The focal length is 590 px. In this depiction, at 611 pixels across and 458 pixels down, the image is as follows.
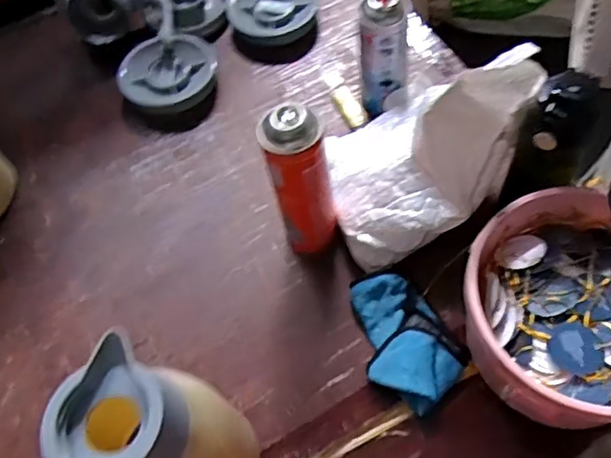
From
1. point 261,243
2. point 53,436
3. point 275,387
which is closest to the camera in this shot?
point 53,436

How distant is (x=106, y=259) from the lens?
0.759 metres

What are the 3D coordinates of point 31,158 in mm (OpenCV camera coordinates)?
(-390, -100, 853)

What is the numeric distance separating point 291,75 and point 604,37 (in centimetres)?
43.7

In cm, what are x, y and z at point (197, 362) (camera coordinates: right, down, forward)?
(-12.3, 15.2, 67.3)

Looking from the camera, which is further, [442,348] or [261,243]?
[261,243]

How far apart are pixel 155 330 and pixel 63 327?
0.358 feet

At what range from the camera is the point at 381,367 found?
62.9 cm

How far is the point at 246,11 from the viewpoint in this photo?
935 millimetres

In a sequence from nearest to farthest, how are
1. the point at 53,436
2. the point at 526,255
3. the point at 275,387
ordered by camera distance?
the point at 53,436, the point at 526,255, the point at 275,387

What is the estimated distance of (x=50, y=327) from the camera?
708mm

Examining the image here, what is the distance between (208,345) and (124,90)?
1.352 ft

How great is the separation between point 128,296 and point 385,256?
318 mm

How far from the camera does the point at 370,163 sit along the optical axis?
0.714 metres

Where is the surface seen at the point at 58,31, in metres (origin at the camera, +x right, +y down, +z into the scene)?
(-0.422, -0.338, 1.020)

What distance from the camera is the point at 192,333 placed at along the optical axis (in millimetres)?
699

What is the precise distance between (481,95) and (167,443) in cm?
39.2

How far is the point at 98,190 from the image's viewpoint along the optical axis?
81.5 cm

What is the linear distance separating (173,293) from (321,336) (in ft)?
0.633

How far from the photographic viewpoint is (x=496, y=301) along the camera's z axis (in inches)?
22.18

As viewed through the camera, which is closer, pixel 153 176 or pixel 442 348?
pixel 442 348

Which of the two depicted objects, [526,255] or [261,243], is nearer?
[526,255]

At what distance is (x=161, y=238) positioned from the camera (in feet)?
2.504
